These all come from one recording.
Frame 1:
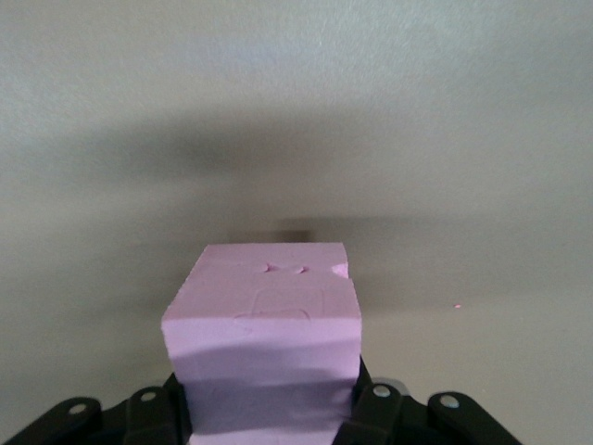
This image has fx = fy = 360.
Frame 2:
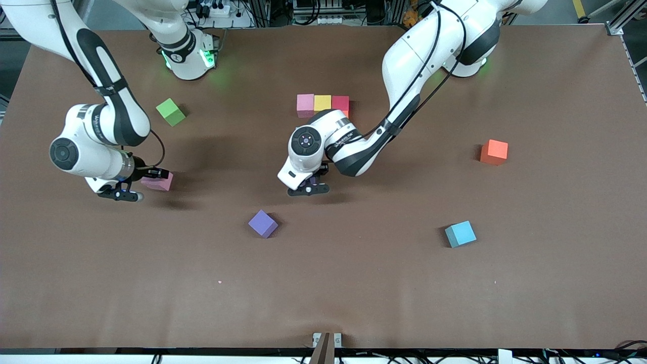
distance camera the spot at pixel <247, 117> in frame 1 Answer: ~17.7 cm
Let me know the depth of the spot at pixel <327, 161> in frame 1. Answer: ~18.5 cm
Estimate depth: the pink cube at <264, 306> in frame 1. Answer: ~11.2 cm
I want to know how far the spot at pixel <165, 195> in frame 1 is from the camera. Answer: ~19.2 cm
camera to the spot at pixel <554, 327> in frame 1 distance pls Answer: ~21.9 cm
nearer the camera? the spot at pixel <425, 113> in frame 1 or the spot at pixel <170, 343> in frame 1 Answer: the spot at pixel <170, 343> in frame 1
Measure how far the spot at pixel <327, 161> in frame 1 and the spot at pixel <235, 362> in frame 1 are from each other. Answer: ~11.0 cm
